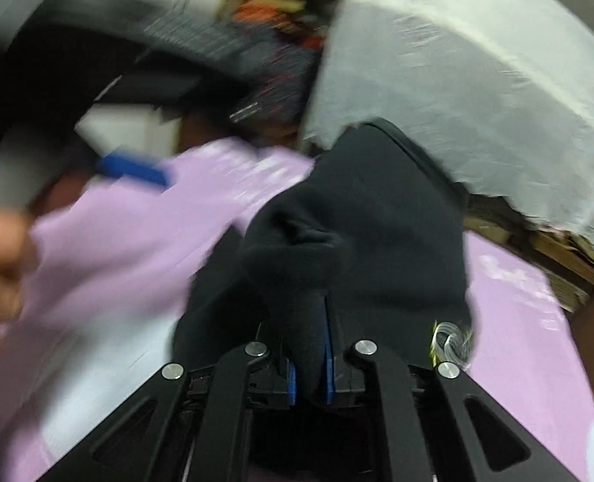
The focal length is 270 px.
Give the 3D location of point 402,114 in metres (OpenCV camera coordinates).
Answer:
(0.393, -0.476, 0.865)

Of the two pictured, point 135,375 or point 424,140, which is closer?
point 135,375

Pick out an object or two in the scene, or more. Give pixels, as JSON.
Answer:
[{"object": "lifted black sweater", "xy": [367, 225]}]

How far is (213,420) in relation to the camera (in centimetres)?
5.2

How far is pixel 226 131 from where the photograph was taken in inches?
4.18

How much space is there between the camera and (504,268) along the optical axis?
0.44m

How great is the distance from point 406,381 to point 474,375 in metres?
0.24

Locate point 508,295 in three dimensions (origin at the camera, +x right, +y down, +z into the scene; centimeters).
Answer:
(38.4, 10.4, 36.7)

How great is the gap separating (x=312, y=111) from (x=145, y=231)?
900mm

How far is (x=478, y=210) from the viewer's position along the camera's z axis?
3.215ft

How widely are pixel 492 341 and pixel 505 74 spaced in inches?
40.50

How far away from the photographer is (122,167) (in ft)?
0.46

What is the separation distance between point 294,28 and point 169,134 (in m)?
0.88

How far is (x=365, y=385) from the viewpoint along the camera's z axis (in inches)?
2.69

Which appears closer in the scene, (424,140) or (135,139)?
(424,140)

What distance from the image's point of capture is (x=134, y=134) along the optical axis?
0.99m

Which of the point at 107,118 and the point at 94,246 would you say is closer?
the point at 94,246

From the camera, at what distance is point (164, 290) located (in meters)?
0.21
